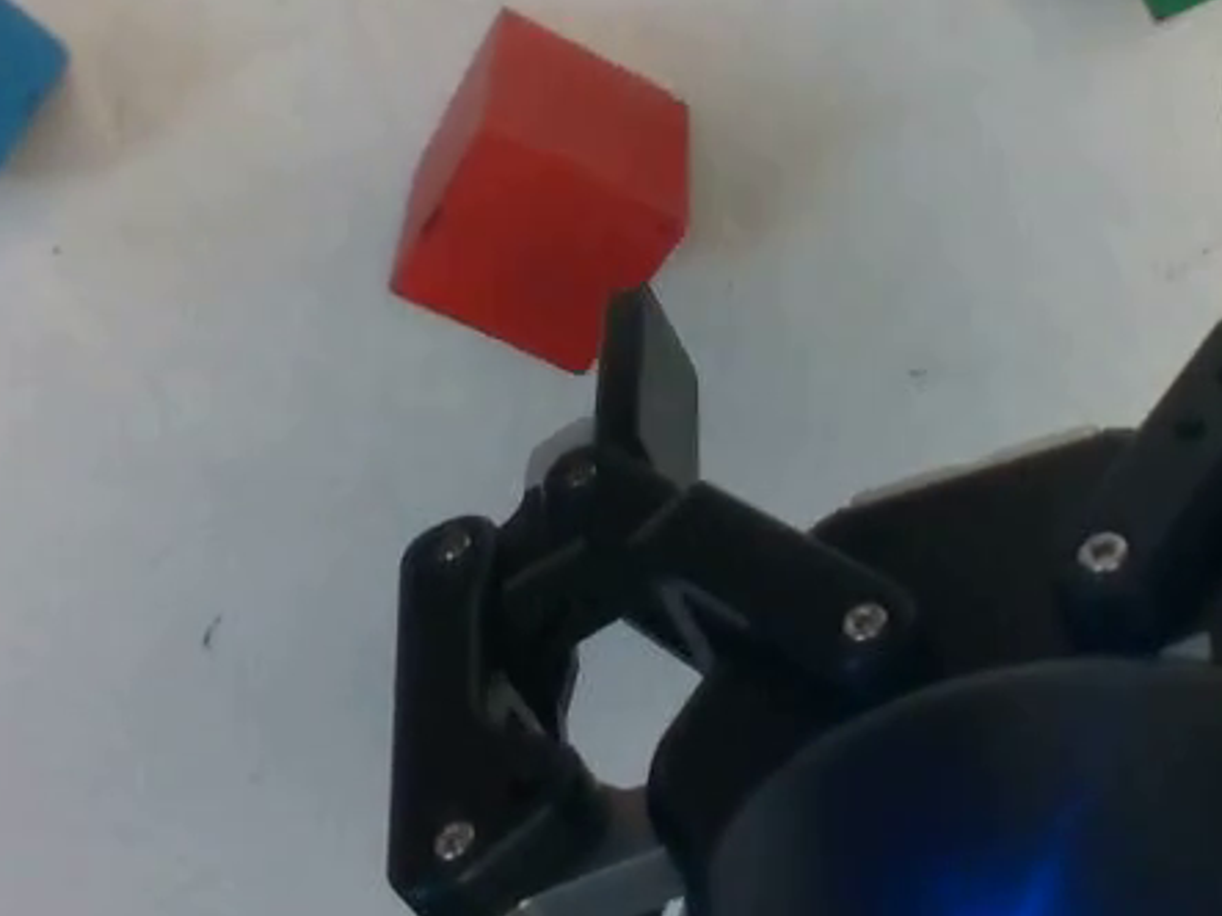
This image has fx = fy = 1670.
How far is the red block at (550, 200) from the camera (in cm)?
37.5
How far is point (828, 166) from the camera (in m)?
0.399
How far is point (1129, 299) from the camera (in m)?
0.426
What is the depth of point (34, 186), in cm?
40.2
